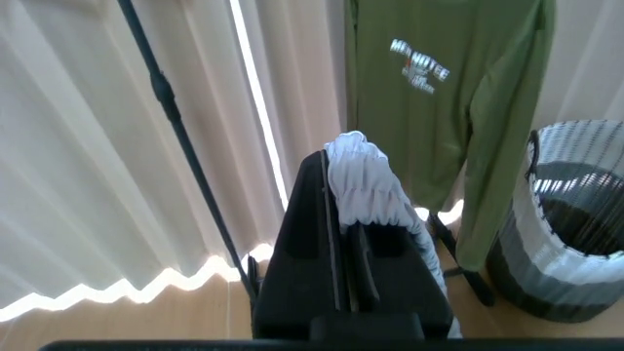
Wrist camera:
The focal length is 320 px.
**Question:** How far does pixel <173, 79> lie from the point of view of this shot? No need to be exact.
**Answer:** Roughly 77 centimeters.

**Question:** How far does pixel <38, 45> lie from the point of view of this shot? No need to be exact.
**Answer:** Roughly 69 centimeters.

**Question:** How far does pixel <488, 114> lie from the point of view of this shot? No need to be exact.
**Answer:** Roughly 57 centimeters.

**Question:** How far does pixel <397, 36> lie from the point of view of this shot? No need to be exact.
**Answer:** Roughly 69 centimeters.

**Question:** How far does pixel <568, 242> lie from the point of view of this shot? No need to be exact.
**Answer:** Roughly 105 centimeters.

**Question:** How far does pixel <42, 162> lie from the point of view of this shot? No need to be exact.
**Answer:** Roughly 87 centimeters.

